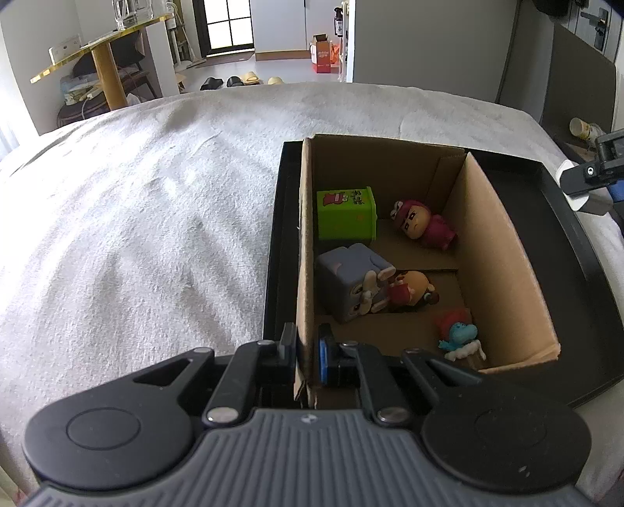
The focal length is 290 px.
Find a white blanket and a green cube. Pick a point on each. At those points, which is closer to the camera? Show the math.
White blanket: at (135, 217), depth: about 32.0 cm
Green cube: at (347, 213), depth: about 22.4 cm
Comparison: 22.4 < 32.0
Closer: green cube
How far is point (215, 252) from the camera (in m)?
0.275
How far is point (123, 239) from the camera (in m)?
0.297
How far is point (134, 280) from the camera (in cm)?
26.1
